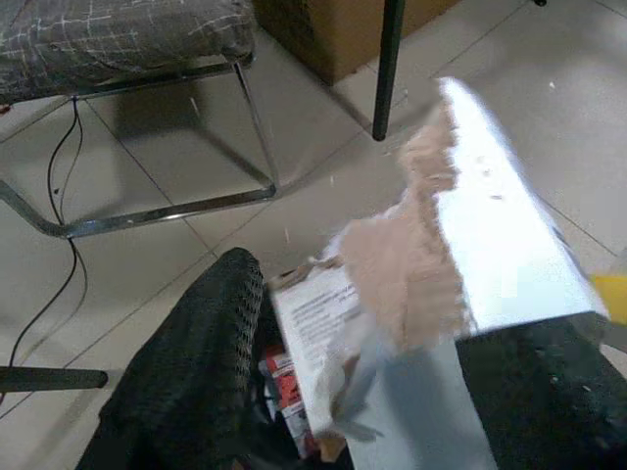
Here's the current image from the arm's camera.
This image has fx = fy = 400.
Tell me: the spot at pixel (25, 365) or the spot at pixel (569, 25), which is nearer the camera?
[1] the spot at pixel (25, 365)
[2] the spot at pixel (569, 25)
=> 1
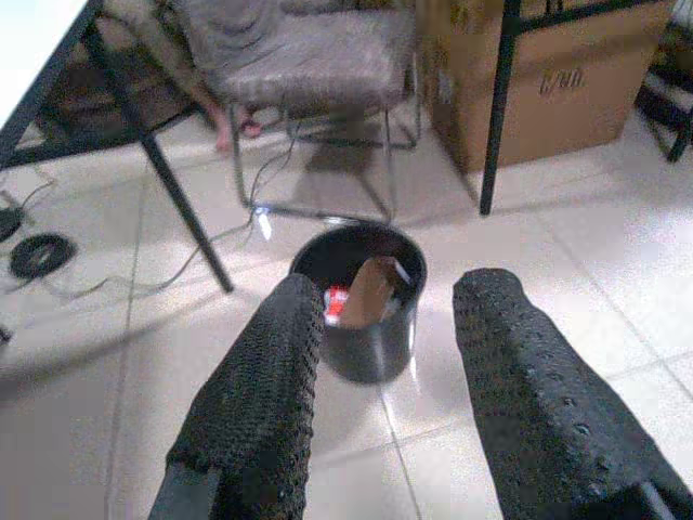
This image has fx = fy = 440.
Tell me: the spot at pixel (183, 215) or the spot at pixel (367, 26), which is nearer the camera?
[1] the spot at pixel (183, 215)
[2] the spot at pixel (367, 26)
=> 1
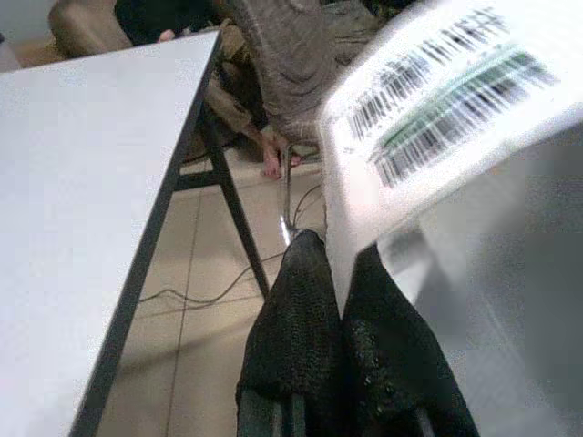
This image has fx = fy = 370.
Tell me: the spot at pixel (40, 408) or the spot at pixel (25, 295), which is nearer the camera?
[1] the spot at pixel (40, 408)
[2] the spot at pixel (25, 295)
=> 1
